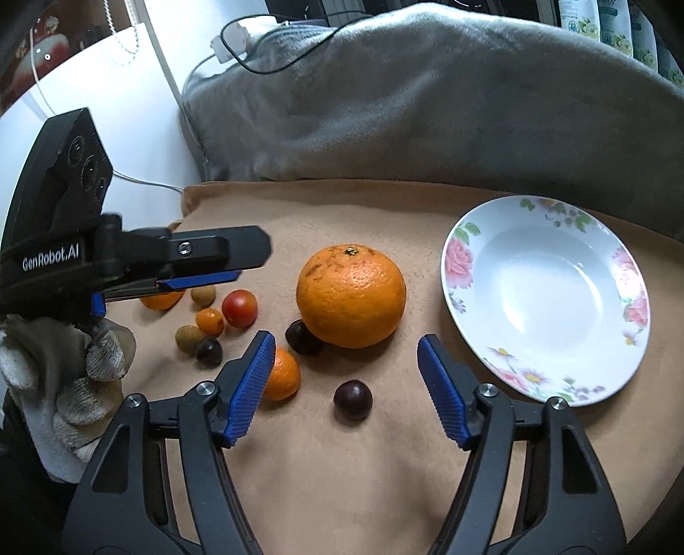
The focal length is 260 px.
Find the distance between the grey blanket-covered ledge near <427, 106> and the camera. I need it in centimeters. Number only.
18.3
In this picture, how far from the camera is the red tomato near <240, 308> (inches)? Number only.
7.9
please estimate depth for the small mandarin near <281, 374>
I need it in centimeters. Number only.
14.9
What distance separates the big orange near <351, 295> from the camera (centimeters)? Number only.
14.3
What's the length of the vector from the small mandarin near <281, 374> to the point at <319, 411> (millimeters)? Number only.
35
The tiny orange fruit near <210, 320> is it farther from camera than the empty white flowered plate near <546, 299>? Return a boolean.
True
